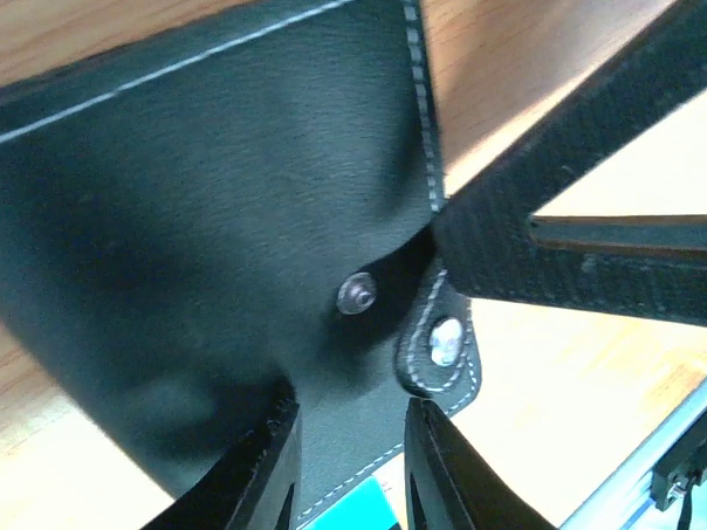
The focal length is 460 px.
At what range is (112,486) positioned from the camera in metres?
0.100

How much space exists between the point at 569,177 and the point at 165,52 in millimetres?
62

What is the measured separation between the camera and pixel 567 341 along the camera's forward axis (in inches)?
7.19

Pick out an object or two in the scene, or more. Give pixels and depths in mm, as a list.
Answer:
- snap stud [357,291]: 96 mm

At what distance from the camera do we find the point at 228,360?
0.290 ft

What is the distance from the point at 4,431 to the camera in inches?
3.25

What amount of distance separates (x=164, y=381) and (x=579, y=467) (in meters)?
0.250

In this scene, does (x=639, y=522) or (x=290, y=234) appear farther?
(x=639, y=522)

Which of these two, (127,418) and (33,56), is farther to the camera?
(127,418)

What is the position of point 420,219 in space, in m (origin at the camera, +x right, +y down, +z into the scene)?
(0.014, -0.009, 0.095)

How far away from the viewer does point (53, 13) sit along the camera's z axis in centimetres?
6.3

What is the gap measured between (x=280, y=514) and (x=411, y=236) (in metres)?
0.057

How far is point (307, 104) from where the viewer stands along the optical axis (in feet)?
0.251

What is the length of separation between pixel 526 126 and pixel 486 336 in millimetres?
67

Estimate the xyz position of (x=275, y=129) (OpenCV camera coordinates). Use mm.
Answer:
(-13, -22, 76)

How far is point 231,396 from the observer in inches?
3.61

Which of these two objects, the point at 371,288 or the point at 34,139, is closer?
the point at 34,139

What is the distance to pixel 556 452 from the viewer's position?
0.225 metres
